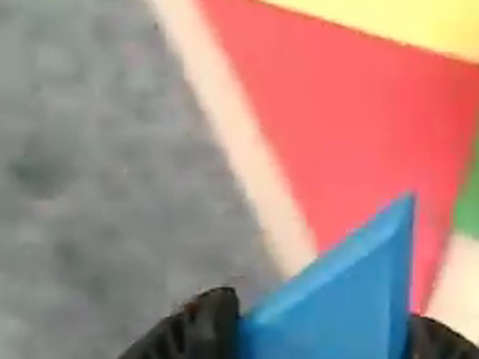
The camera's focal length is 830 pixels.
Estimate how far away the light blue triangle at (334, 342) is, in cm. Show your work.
Real span ≈ 2.5 cm
Edge pixels: (239, 339), (407, 345)
Span in pixels = sqrt((407 - 239)^2 + (345 - 339)^2) = 168 px
Distance from the camera = focal length * real span / span in pixels = 830 * 2.5 / 168 = 12.4 cm
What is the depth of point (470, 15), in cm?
18.1
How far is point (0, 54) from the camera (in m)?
0.246
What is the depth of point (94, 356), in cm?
24.0
